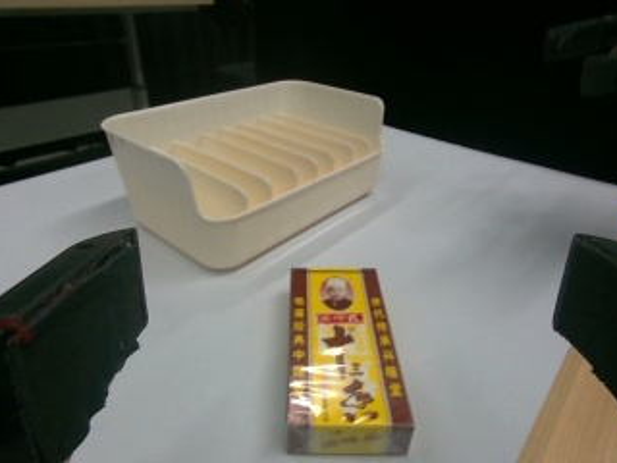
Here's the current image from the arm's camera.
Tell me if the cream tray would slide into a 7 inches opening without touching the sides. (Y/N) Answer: N.
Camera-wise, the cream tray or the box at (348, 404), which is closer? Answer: The box.
